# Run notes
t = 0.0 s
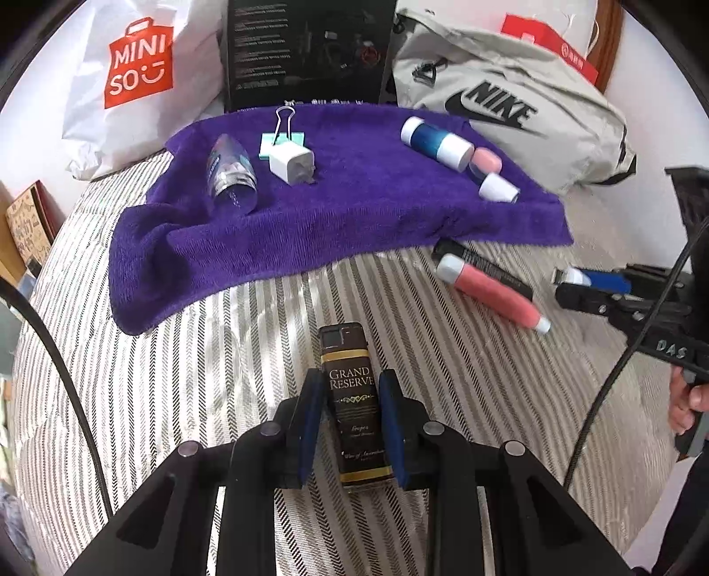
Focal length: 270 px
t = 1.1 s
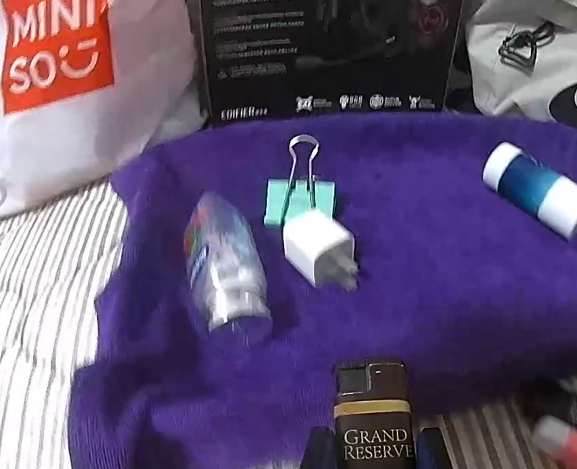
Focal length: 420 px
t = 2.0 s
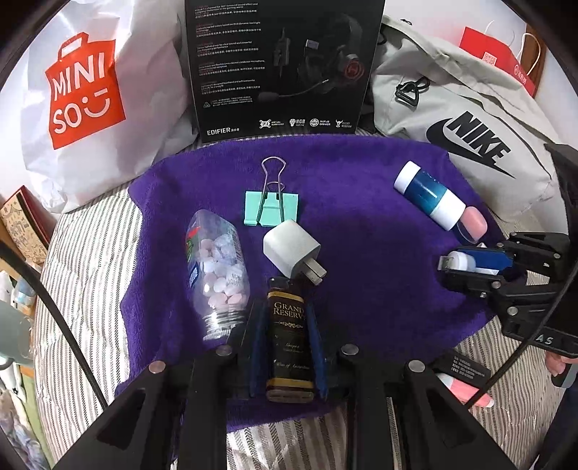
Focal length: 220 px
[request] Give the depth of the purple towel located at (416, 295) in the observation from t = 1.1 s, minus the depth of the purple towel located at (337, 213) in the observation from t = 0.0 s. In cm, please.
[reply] 7.3 centimetres
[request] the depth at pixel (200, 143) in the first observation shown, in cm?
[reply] Roughly 20.2 centimetres
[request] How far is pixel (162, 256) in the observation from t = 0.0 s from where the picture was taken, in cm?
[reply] Roughly 11.6 centimetres
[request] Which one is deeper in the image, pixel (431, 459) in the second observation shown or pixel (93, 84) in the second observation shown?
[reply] Pixel (93, 84) in the second observation shown
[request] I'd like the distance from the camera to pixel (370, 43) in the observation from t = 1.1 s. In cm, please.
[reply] Roughly 32.5 centimetres
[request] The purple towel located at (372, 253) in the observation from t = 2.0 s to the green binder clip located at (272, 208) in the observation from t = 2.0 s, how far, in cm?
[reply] Roughly 8.7 centimetres
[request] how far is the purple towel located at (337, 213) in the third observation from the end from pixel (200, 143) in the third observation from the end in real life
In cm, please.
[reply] Roughly 18.9 centimetres
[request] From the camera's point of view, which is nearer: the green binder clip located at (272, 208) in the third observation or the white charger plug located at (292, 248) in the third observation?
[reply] The white charger plug
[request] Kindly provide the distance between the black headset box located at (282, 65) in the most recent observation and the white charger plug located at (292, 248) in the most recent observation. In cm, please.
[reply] Roughly 20.1 centimetres
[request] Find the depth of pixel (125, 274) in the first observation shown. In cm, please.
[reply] Roughly 10.1 centimetres
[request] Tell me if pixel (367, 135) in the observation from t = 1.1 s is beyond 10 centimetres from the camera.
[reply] Yes
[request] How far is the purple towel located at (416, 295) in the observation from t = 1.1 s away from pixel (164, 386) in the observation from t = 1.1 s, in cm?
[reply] Roughly 13.4 centimetres
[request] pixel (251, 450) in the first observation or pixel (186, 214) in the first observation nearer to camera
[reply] Pixel (251, 450) in the first observation
